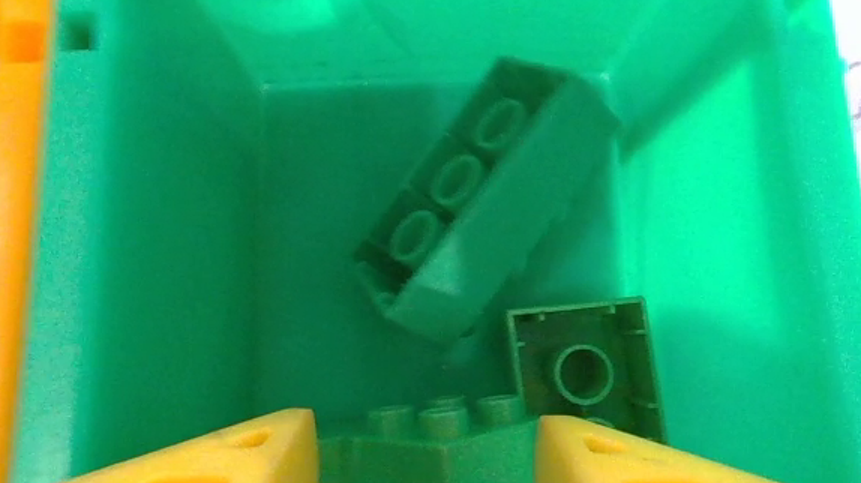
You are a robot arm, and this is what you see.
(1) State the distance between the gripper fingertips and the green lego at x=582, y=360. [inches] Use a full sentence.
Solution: From the fingertips, the distance to the green lego at x=582, y=360 comes to 2.1 in.
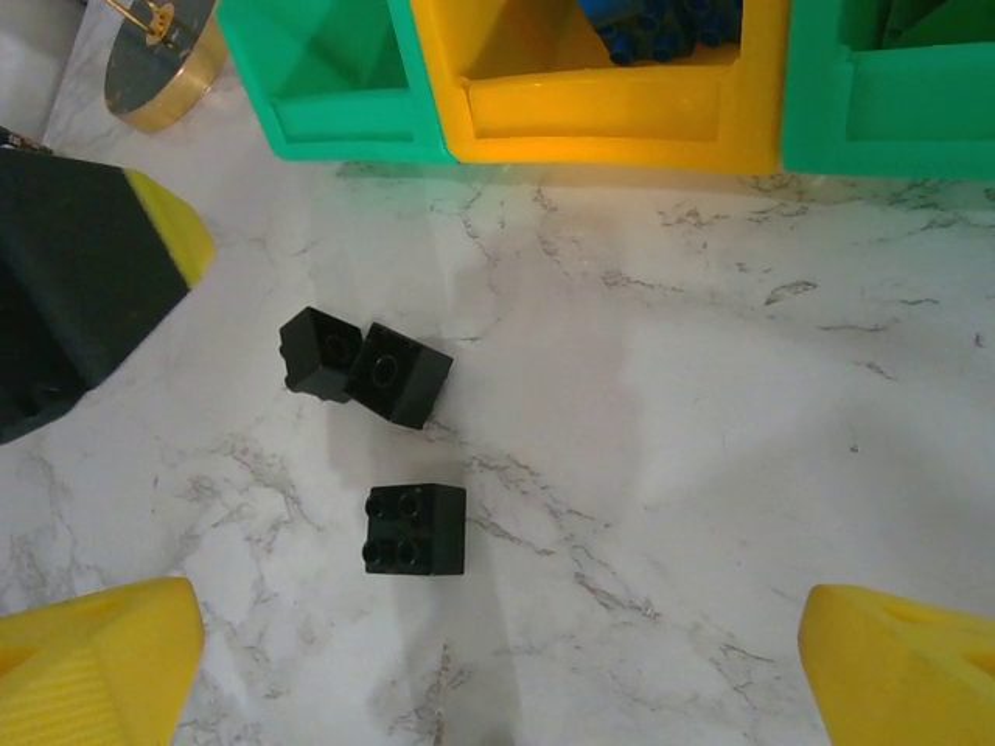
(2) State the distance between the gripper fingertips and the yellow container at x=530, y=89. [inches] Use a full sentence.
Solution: From the fingertips, the distance to the yellow container at x=530, y=89 comes to 6.6 in.
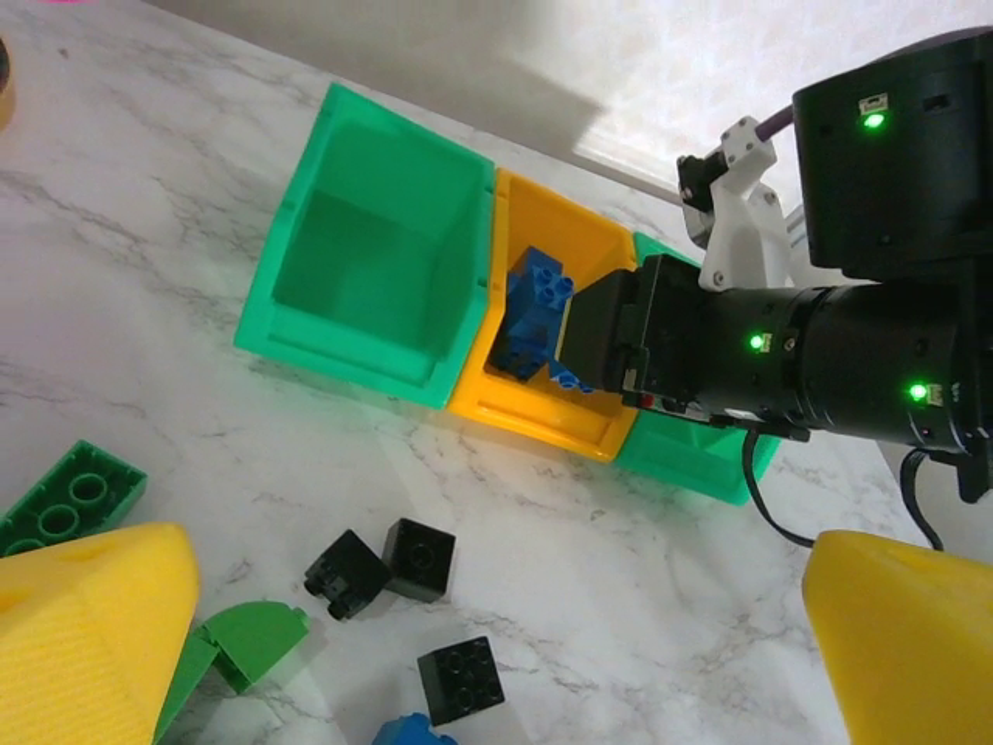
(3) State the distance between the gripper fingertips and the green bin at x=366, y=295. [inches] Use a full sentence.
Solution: From the fingertips, the distance to the green bin at x=366, y=295 comes to 13.1 in.
